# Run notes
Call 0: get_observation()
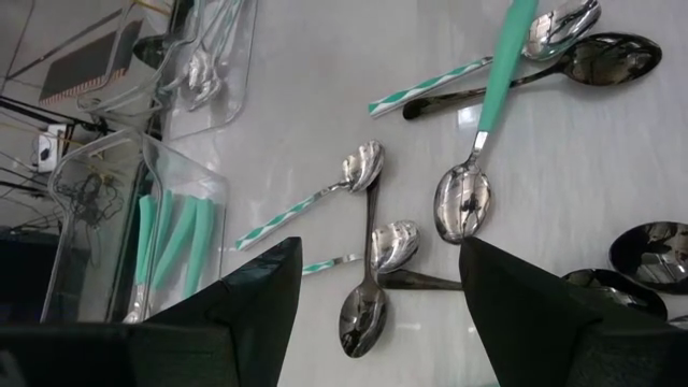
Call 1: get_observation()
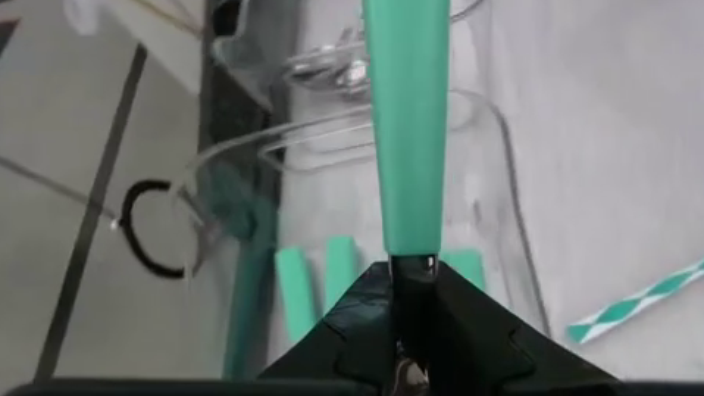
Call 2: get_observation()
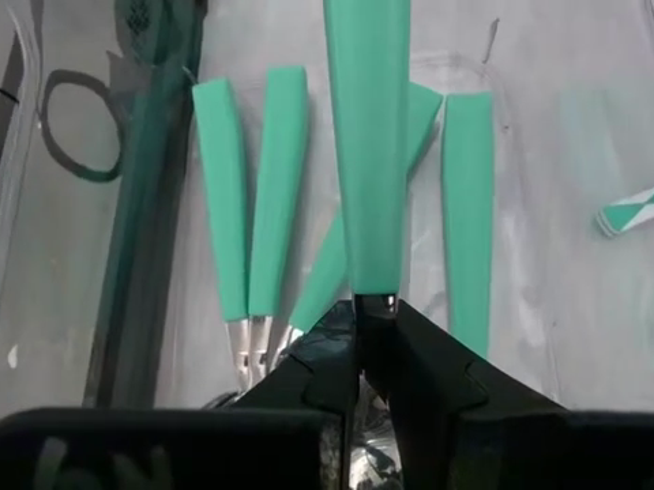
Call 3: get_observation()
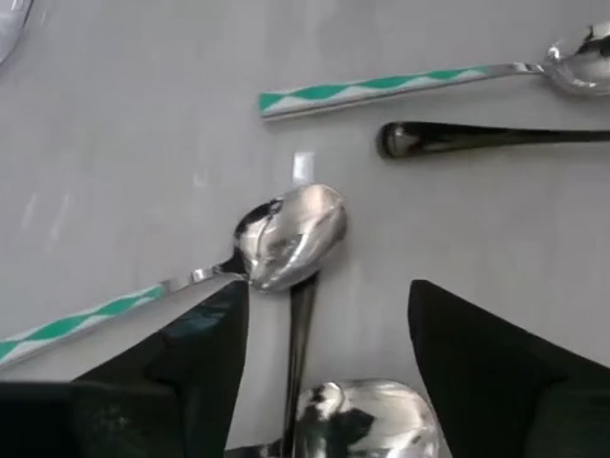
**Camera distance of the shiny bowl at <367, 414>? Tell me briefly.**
That's 12.9 cm.

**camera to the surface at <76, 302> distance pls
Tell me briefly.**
Somewhere near 16.5 cm.

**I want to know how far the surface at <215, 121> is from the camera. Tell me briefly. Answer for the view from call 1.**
It's roughly 37.6 cm from the lens.

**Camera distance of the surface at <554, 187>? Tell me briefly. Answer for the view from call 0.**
Close to 23.1 cm.

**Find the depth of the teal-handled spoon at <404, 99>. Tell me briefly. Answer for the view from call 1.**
8.8 cm.

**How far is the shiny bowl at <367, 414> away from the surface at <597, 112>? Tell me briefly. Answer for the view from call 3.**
I'd say 15.5 cm.

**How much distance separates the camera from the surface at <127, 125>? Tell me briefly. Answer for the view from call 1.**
It's roughly 183.6 cm from the lens.

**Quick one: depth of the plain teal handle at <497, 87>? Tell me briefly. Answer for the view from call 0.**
It's about 25.4 cm away.

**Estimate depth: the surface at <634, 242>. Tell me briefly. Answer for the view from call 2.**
Looks like 16.1 cm.

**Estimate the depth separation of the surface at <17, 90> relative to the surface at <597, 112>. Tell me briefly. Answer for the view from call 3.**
The surface at <17, 90> is farther by 3.5 cm.

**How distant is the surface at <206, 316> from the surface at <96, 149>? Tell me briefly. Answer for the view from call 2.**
Just about 10.0 cm.

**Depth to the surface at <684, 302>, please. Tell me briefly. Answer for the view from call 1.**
Its depth is about 23.8 cm.

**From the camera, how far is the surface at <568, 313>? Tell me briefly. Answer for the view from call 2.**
15.9 cm from the camera.

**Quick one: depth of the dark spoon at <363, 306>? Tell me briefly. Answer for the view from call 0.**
Looks like 25.5 cm.

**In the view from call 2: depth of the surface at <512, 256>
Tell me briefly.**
Roughly 16.7 cm.

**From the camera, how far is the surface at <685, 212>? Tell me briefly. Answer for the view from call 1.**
The depth is 25.7 cm.

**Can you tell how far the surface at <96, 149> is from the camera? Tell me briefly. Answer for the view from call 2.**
The surface at <96, 149> sits about 20.5 cm away.

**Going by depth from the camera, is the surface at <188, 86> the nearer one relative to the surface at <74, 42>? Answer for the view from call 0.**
Yes

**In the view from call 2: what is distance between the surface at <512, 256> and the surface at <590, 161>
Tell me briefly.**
Roughly 5.0 cm in a straight line.

